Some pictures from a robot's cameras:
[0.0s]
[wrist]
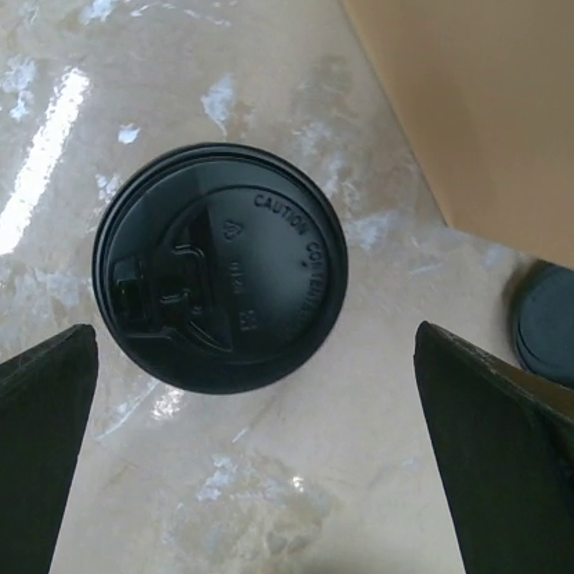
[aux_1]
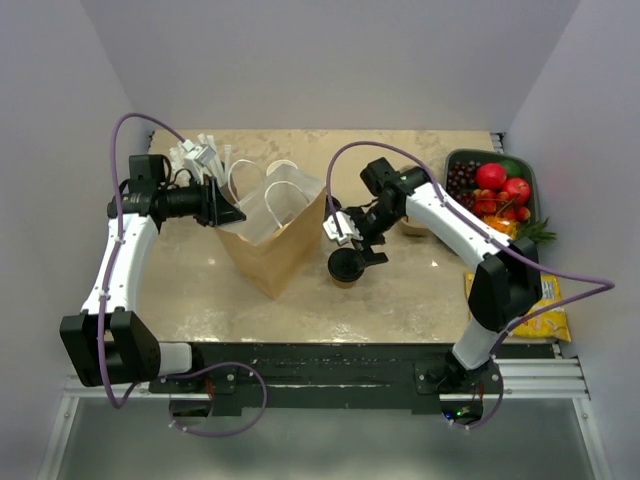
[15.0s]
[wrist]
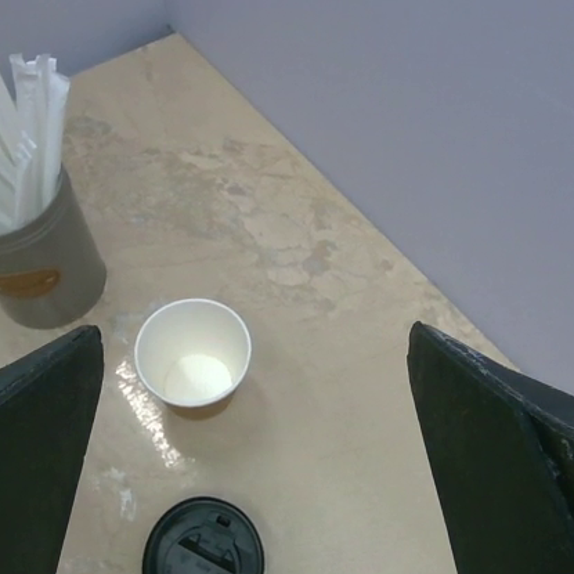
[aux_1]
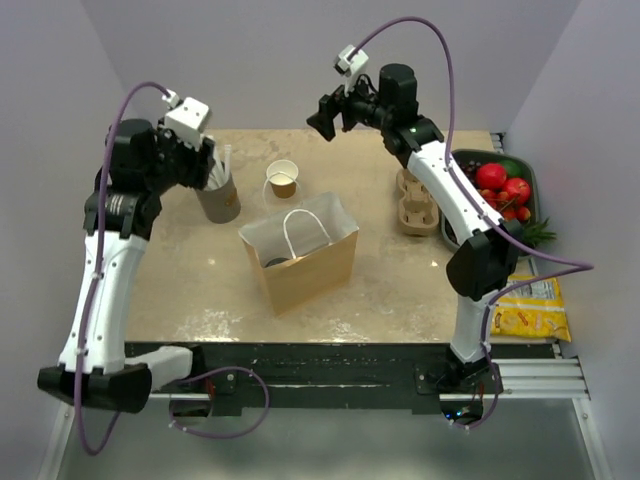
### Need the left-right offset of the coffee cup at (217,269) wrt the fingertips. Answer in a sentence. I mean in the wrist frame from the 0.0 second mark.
My estimate is 13 millimetres left.

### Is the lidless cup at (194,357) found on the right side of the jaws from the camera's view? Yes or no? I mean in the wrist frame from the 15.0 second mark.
no

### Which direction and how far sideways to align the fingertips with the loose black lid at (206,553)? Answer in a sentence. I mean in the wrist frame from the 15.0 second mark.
It comes to 40 millimetres left.

